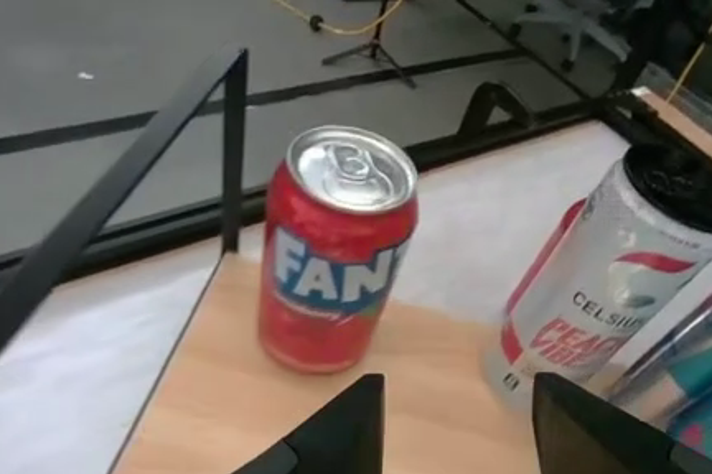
End to end, the red Fanta can spans about 0.12 m.
The width across the red Fanta can works out to 0.06 m.
Looking through the camera, the red Fanta can is about 0.21 m away.
